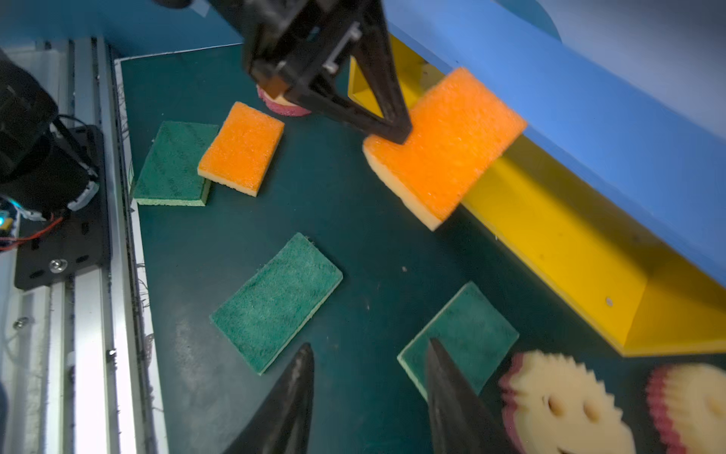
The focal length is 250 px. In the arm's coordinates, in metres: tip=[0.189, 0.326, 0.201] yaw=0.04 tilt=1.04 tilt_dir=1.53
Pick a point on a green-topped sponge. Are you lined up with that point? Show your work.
Green-topped sponge: pixel (266, 313)
Going straight down, the gripper lands at: (337, 370)
Offset right in the picture: about -0.072 m
Offset up in the picture: about 0.045 m
Picture right, in the arm's axes = (cos(yaw), sin(yaw)) = (cos(0.04), sin(0.04)) = (0.999, 0.040)
Picture up, in the arm's axes = (-sin(yaw), cos(yaw)) = (-0.040, 0.999)
Move = offset right * picture right + offset up * picture up = -0.072 * (0.999, 0.040) + 0.045 * (-0.040, 0.999) = (-0.074, 0.042) m
Target = tip + move = (0.189, 0.326) + (-0.074, 0.042) = (0.115, 0.368) m
Distance to move = sqrt((-0.074)^2 + 0.042^2) = 0.085 m
Lined up (within 0.02 m)? 0.085 >= 0.02, so no
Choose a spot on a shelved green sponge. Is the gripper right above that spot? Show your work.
Shelved green sponge: pixel (477, 336)
Going straight down, the gripper lands at: (337, 370)
Offset right in the picture: about 0.144 m
Offset up in the picture: about 0.027 m
Picture right, in the arm's axes = (cos(yaw), sin(yaw)) = (cos(0.04), sin(0.04)) = (0.999, 0.040)
Picture up, in the arm's axes = (-sin(yaw), cos(yaw)) = (-0.040, 0.999)
Move = offset right * picture right + offset up * picture up = 0.144 * (0.999, 0.040) + 0.027 * (-0.040, 0.999) = (0.143, 0.033) m
Target = tip + move = (0.189, 0.326) + (0.143, 0.033) = (0.332, 0.359) m
Distance to move = sqrt(0.143^2 + 0.033^2) = 0.147 m
Lined up (within 0.02 m)? 0.147 >= 0.02, so no
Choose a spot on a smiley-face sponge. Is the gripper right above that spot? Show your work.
Smiley-face sponge: pixel (560, 413)
Going straight down, the gripper lands at: (337, 370)
Offset right in the picture: about 0.201 m
Offset up in the picture: about -0.034 m
Picture right, in the arm's axes = (cos(yaw), sin(yaw)) = (cos(0.04), sin(0.04)) = (0.999, 0.040)
Picture up, in the arm's axes = (-sin(yaw), cos(yaw)) = (-0.040, 0.999)
Move = offset right * picture right + offset up * picture up = 0.201 * (0.999, 0.040) + (-0.034) * (-0.040, 0.999) = (0.202, -0.026) m
Target = tip + move = (0.189, 0.326) + (0.202, -0.026) = (0.391, 0.300) m
Distance to move = sqrt(0.202^2 + (-0.026)^2) = 0.204 m
Lined up (within 0.02 m)? 0.204 >= 0.02, so no
